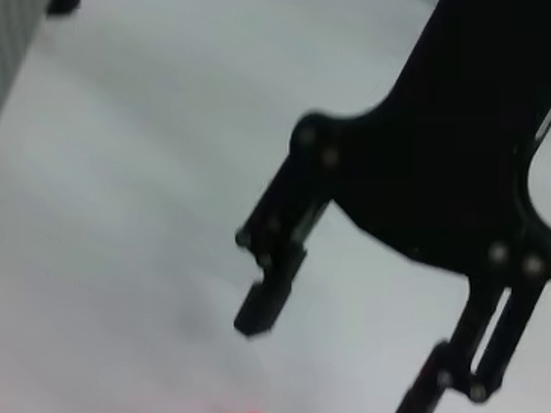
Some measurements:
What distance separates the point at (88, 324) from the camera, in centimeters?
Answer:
approx. 34.5 centimeters
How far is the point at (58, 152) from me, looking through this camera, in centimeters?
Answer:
approx. 41.7 centimeters
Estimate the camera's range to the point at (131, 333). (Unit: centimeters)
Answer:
approx. 35.1 centimeters
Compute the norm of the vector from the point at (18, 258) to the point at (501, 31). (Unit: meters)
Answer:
approx. 0.197 meters
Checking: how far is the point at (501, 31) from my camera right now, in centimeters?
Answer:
approx. 26.5 centimeters
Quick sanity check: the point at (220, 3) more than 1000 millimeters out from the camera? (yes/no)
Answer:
no
